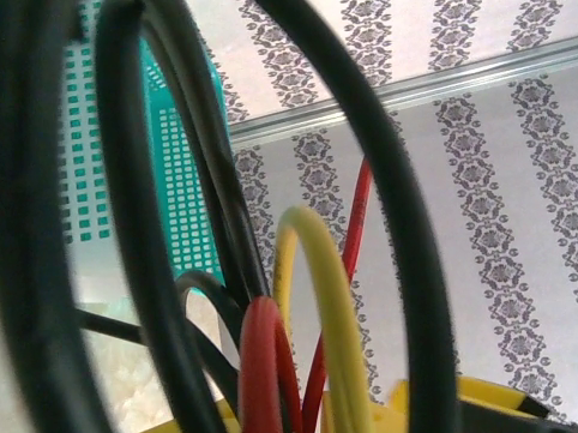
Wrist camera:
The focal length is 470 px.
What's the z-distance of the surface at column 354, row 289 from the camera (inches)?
32.1 in
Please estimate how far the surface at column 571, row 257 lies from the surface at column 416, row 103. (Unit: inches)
14.7 in
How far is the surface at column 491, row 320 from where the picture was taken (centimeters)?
75.4 cm
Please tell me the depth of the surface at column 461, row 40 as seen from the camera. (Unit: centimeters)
78.0 cm
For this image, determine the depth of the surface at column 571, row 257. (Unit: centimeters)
75.2 cm
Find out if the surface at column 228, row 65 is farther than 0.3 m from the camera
yes
